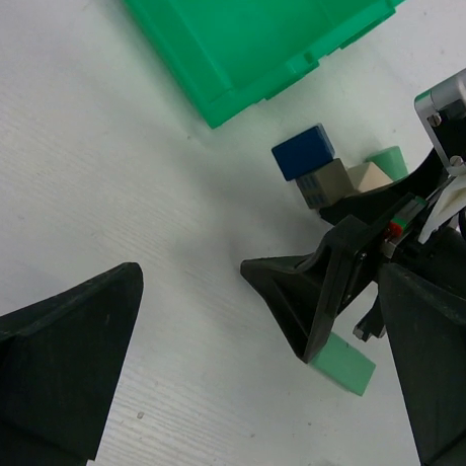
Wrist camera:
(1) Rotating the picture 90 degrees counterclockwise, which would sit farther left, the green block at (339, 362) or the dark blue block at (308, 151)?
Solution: The dark blue block
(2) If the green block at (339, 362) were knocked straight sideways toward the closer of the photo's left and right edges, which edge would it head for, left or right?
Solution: Right
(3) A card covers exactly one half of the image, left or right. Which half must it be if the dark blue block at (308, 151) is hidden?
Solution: Right
